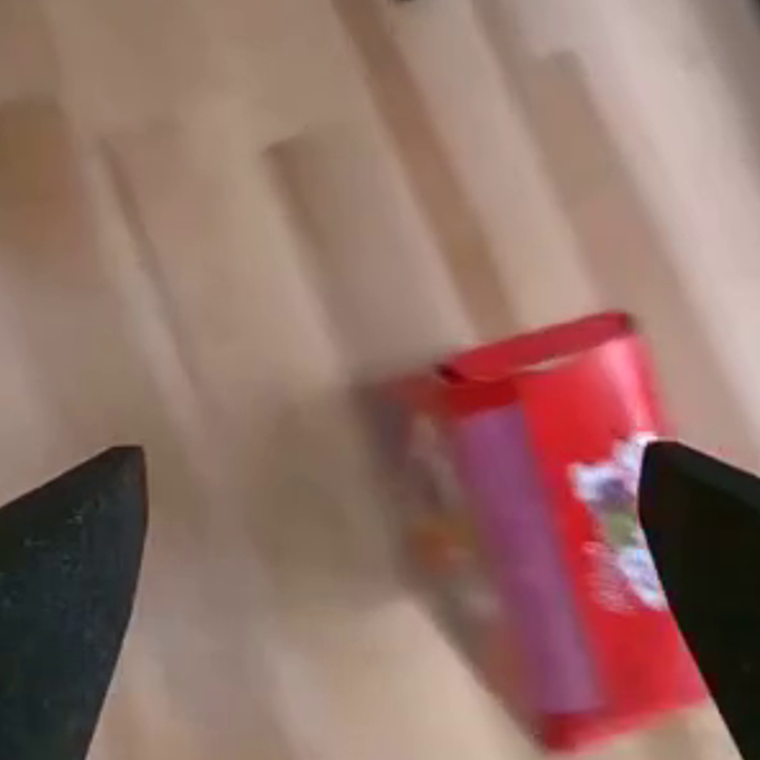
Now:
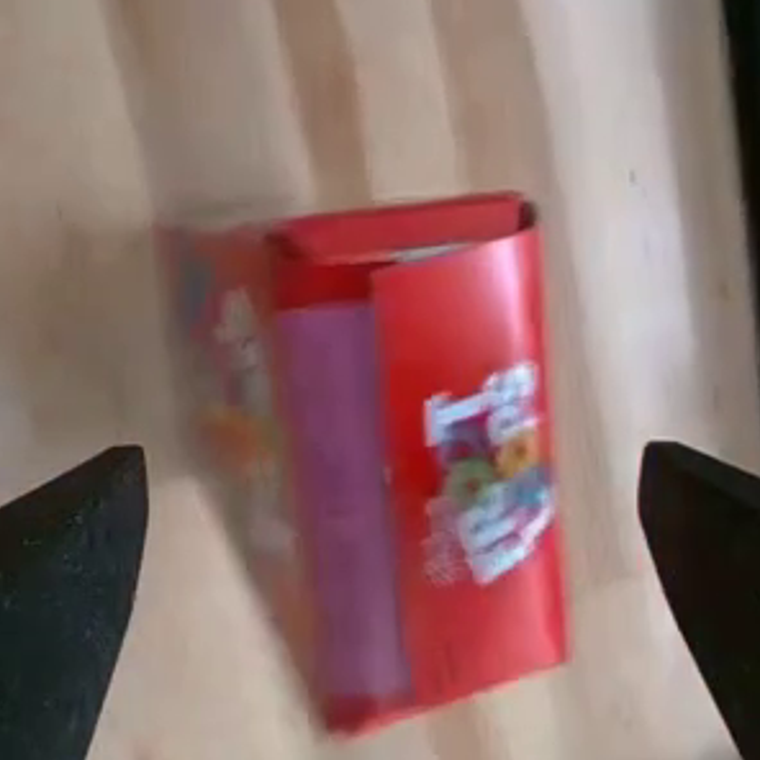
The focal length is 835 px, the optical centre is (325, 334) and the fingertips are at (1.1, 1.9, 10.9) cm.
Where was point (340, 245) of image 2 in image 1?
[490, 366]
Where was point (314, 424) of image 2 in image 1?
[492, 500]
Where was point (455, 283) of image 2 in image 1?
[579, 377]
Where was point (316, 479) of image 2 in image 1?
[500, 542]
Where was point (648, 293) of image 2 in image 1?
out of view
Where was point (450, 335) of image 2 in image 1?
[582, 415]
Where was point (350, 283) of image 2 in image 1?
[500, 390]
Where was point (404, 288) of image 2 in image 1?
[540, 386]
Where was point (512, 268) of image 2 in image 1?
[622, 361]
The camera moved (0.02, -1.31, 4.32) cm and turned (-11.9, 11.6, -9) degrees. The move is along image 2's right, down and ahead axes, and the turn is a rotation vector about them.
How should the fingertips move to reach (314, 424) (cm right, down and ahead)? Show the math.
Same point in image 1: (492, 500)
Lens distortion: small
With the camera's turn undone = (492, 500) rotated by (11.9, -11.6, 9) degrees = (306, 333)
Parallax in y = 333 - 424 = -91 px
Pixels from centre = 333 - 334 = -1 px
Depth = (focal length * move down - pixels from centre * move ahead) / parallax = (835 * (-1.31) - (-1) * 4.32) / (-91) = (-1093.85 - (-4.32)) / (-91) = -1089.53 / (-91) = 12.0 cm
Right of the camera = (x - centre x) * depth / focal length = (314 - 325) * 12.0 / 835 = -0.2 cm
Down from the camera = (y - centre y) * depth / focal length = (424 - 334) * 12.0 / 835 = 1.3 cm
Offset = (right, down, depth) - fingertips = (-0.2, 1.3, 12.0) - (1.1, 1.9, 10.9) = (-1.3, -0.6, 1.1) cm
If I closed now, would that point be between the fingertips? maybe
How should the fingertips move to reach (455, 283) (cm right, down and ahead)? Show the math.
Same point in image 1: (579, 377)
Lens distortion: small
With the camera's turn undone = (579, 377) rotated by (11.9, -11.6, 9) degrees = (408, 229)
Parallax in y = 229 - 283 = -54 px
Pixels from centre = 229 - 334 = -105 px
Depth = (focal length * move down - pixels from centre * move ahead) / parallax = (835 * (-1.31) - (-105) * 4.32) / (-54) = (-1093.85 - (-453.6)) / (-54) = -640.25 / (-54) = 11.9 cm
Right of the camera = (x - centre x) * depth / focal length = (455 - 325) * 11.9 / 835 = 1.9 cm
Down from the camera = (y - centre y) * depth / focal length = (283 - 334) * 11.9 / 835 = -0.7 cm
Offset = (right, down, depth) - fingertips = (1.9, -0.7, 11.9) - (1.1, 1.9, 10.9) = (0.8, -2.6, 1.0) cm
If I closed now, would that point be between the fingertips? no
